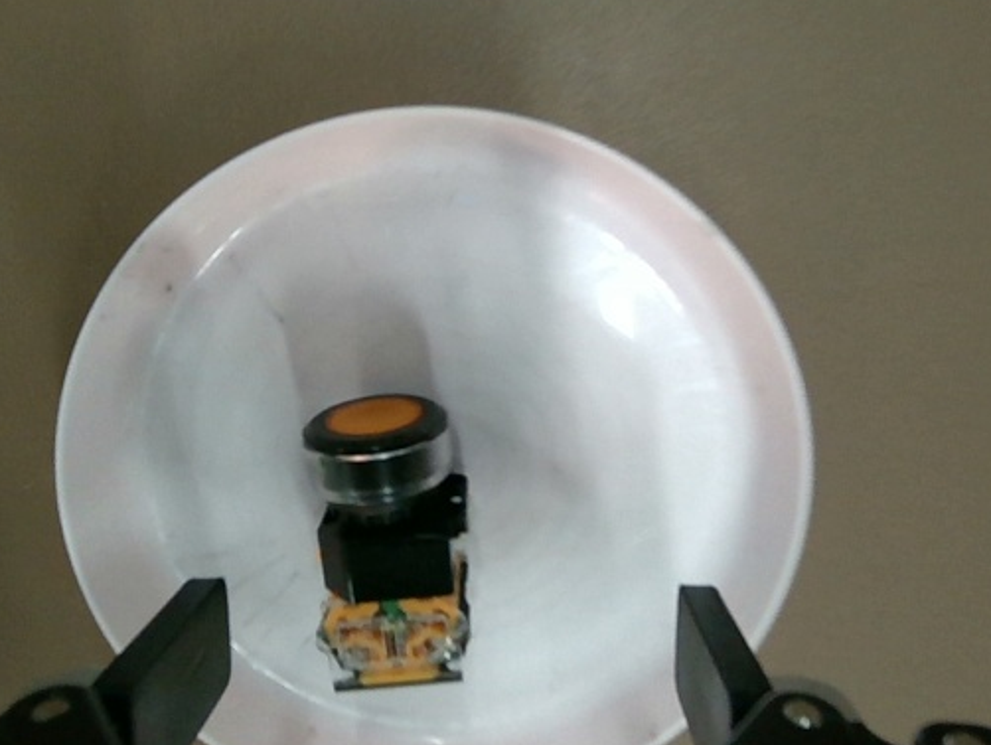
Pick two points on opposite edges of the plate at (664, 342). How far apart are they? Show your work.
Physical size ≈ 18.5 cm
Edge pixels: (56, 451), (812, 451)
Apparent size = 812 − 56 = 756 px
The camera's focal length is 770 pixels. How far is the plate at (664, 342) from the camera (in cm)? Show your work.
Distance from the camera = focal length × physical size / apparent size = 770 × 18.5 / 756 = 18.8 cm
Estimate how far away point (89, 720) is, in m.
0.104
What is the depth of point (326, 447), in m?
0.170
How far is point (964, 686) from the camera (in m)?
0.224
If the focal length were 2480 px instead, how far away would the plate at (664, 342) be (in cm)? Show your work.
Distance from the camera = focal length × physical size / apparent size = 2480 × 18.5 / 756 = 60.7 cm
